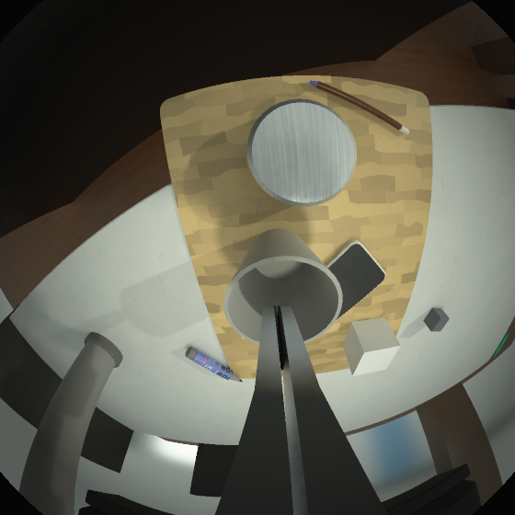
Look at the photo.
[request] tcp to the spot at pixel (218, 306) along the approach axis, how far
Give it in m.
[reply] 0.103m
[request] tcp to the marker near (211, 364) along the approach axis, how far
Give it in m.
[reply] 0.089m
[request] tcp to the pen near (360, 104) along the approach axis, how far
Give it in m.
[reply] 0.094m
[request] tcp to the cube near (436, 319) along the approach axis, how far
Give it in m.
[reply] 0.072m
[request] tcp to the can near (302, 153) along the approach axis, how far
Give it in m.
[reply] 0.067m
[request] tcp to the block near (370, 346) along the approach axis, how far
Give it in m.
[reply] 0.051m
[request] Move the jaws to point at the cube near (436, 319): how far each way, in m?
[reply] right by 0.266m, down by 0.109m
